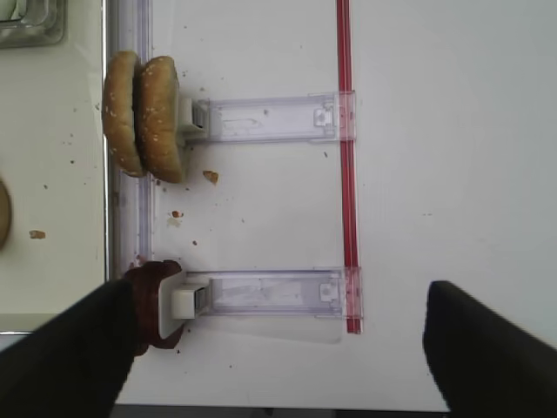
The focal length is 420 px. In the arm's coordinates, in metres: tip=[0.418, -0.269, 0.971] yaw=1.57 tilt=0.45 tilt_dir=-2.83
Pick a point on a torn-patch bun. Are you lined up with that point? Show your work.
Torn-patch bun: at (124, 67)
Spot straight below the gripper: (317, 250)
Gap right in the picture ≈ -0.113 m
Gap up in the picture ≈ 0.116 m
Picture right, in the arm's axes = (cos(yaw), sin(yaw)) = (cos(1.57), sin(1.57)) = (0.001, 1.000)
Picture up, in the arm's axes = (-sin(yaw), cos(yaw)) = (-1.000, 0.001)
Move = gap right × picture right + gap up × picture up = -0.113 × (0.001, 1.000) + 0.116 × (-1.000, 0.001) = (-0.116, -0.113) m
Target = tip + move = (0.418, -0.269) + (-0.116, -0.113) = (0.302, -0.382) m
Length of the move = √((-0.116)² + (-0.113)²) = 0.162 m
Lined up (within 0.02 m)? 0.162 ≥ 0.02, so no
